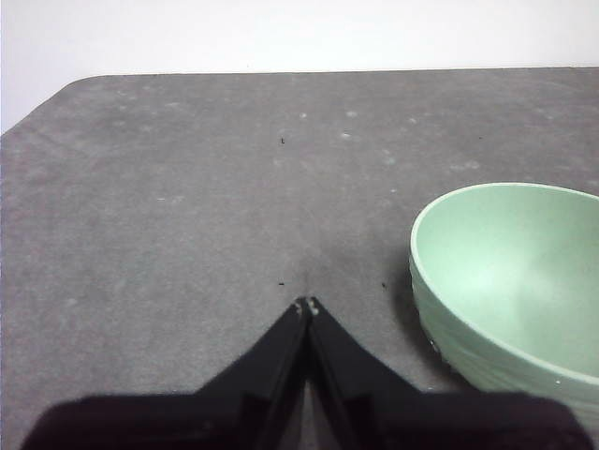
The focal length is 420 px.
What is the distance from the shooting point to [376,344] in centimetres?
26.5

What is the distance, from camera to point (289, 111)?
597 millimetres

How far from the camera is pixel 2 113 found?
752mm

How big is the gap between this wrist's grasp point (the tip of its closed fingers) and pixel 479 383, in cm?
11.8

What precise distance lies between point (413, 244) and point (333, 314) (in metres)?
0.084

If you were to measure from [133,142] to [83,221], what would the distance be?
0.552 feet

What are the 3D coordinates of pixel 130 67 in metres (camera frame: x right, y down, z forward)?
(-0.303, -0.271, 0.735)

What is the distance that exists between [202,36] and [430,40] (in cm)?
38.8

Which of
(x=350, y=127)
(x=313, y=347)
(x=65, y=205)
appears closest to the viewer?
(x=313, y=347)

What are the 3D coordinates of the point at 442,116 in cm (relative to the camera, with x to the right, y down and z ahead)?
(18.2, -14.7, 57.4)

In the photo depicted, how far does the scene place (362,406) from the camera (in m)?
0.061

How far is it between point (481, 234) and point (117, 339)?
243 millimetres

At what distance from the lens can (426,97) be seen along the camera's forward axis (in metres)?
0.639

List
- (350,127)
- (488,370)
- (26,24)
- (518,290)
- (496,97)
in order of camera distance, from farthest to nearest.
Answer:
(26,24), (496,97), (350,127), (518,290), (488,370)

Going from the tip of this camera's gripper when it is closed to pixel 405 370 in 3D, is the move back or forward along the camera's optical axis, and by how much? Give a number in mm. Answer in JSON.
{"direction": "forward", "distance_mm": 127}

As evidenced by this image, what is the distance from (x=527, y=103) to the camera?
2.011 feet

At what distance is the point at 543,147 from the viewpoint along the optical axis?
1.623ft

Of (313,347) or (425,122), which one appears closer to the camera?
(313,347)

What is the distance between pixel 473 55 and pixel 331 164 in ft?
1.511

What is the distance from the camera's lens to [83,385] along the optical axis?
24.1 centimetres

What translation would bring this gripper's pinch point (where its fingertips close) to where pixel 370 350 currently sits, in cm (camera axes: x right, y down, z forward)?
(3.8, 4.7, 13.9)

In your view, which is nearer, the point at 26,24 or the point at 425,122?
the point at 425,122

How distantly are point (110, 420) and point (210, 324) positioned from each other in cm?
23.2

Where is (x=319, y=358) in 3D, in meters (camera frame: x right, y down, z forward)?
(0.003, 0.030, 0.098)

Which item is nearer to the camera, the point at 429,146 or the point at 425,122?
the point at 429,146

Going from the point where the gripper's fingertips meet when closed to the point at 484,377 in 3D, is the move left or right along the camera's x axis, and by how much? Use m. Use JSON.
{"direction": "right", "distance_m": 0.079}

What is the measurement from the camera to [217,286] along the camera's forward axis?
30.7 cm
